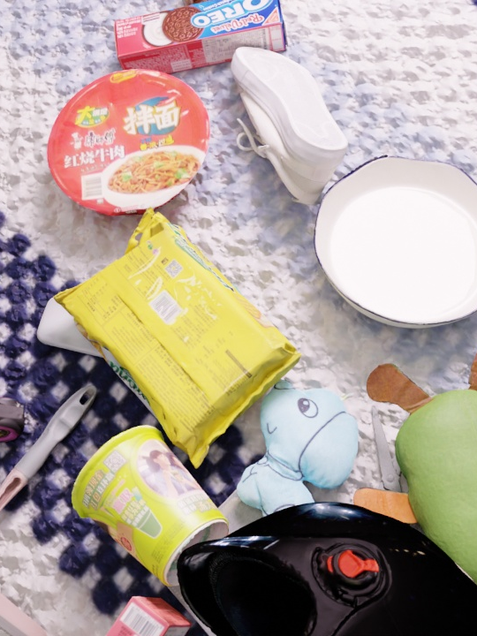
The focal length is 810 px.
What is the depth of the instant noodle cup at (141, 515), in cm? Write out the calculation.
Edge pixels: (116, 434), (221, 538)
Actual span across the view: about 13.9 cm
Span in pixels = sqrt((221 - 116)^2 + (538 - 434)^2) = 148 px
Depth = focal length * actual span / span in pixels = 810 * 13.9 / 148 = 76.1 cm
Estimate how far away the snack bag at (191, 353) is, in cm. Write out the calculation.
Edge pixels: (108, 264), (244, 411)
Actual span across the view: about 20.6 cm
Span in pixels = sqrt((244 - 108)^2 + (411 - 264)^2) = 200 px
Depth = focal length * actual span / span in pixels = 810 * 20.6 / 200 = 83.4 cm
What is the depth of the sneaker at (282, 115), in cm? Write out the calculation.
Edge pixels: (231, 61), (341, 163)
Actual span across the view: about 17.3 cm
Span in pixels = sqrt((341 - 231)^2 + (163 - 61)^2) = 150 px
Depth = focal length * actual span / span in pixels = 810 * 17.3 / 150 = 93.4 cm
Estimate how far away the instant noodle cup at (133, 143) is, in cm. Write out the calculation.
Edge pixels: (47, 142), (208, 142)
Actual span across the view: about 18.9 cm
Span in pixels = 208 - 47 = 161 px
Depth = focal length * actual span / span in pixels = 810 * 18.9 / 161 = 95.1 cm
